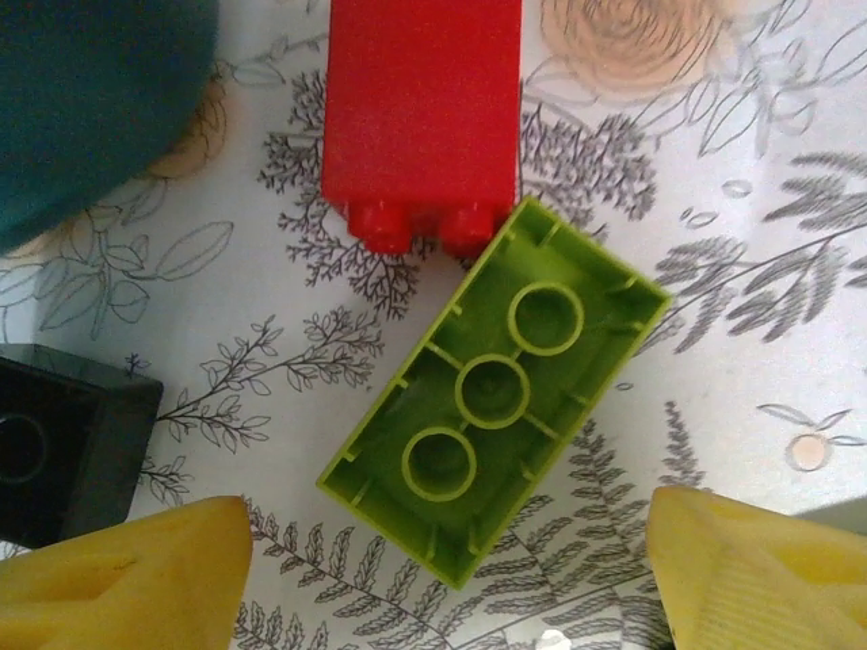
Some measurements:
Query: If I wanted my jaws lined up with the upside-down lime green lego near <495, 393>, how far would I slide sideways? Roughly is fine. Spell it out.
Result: right by one centimetre
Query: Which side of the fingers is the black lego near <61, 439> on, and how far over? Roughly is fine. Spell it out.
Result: left by seven centimetres
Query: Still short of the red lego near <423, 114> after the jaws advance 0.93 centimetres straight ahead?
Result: yes
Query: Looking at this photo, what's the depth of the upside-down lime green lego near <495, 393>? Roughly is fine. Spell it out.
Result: ten centimetres
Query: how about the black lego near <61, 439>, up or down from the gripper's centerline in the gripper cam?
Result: up
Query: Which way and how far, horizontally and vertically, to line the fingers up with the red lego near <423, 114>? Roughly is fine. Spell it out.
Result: left by zero centimetres, then up by seven centimetres
